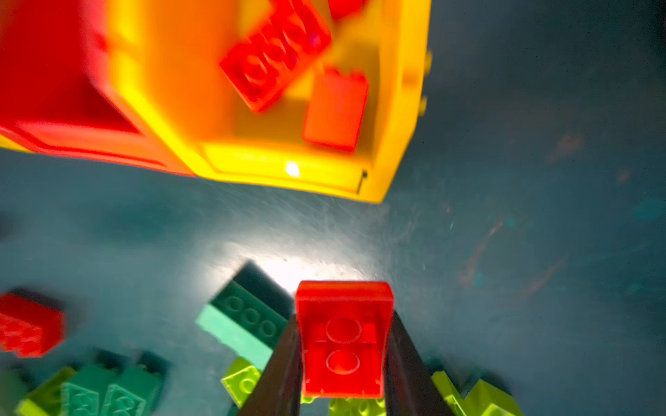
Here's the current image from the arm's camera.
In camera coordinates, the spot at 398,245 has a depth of 180 mm.
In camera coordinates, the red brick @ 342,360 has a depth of 85 mm.
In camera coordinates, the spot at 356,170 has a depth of 129 mm.
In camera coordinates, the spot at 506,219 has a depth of 169 mm.
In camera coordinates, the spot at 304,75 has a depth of 158 mm.
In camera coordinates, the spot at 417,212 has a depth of 174 mm.
